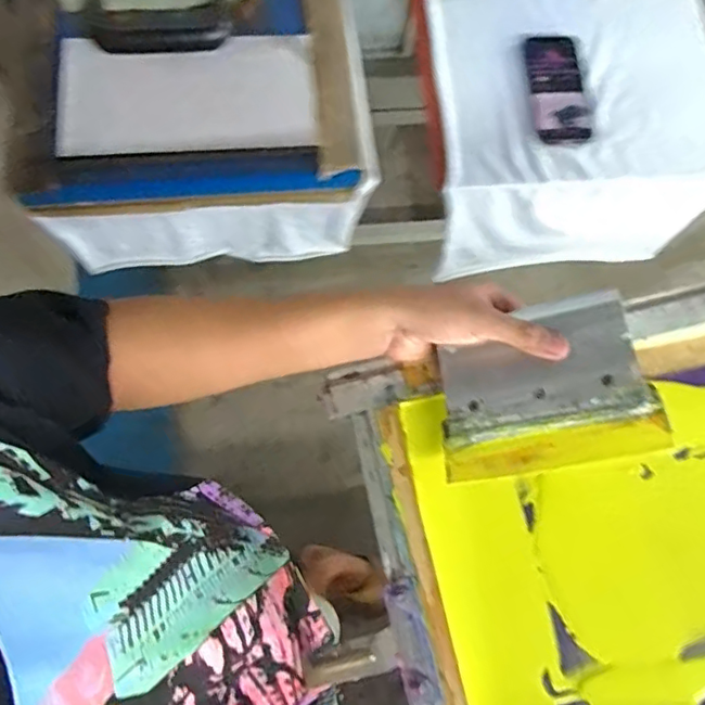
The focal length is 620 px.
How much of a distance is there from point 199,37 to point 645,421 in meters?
0.536

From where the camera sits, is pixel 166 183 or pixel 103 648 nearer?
pixel 103 648

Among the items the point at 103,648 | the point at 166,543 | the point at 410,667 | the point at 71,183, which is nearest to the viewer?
the point at 103,648

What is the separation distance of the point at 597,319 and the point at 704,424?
0.141m

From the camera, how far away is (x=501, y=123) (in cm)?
83.2

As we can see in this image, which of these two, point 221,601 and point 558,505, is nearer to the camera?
point 221,601

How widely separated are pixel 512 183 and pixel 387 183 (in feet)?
3.392

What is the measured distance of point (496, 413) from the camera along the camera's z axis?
1.532 ft

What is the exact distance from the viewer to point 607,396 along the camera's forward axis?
0.442 meters

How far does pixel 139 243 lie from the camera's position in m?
0.871

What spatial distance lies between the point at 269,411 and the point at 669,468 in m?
1.216

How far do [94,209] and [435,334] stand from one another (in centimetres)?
51.6

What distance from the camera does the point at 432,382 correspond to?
50.3 centimetres

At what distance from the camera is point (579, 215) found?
887mm

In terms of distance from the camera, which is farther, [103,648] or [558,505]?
[558,505]

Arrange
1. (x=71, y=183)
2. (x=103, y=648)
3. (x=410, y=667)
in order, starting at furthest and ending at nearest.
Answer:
(x=71, y=183) → (x=410, y=667) → (x=103, y=648)

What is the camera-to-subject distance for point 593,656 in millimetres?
466

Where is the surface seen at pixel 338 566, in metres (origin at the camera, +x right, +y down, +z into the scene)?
(-0.030, 0.474, 1.379)

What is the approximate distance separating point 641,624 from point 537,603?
0.253ft

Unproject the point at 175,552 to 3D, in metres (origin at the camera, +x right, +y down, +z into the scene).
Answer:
(-0.108, 0.122, 0.380)

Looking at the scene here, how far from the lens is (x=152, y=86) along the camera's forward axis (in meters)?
0.751

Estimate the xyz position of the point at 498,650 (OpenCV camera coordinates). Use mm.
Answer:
(111, 228, 476)

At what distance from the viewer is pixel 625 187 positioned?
2.761 ft
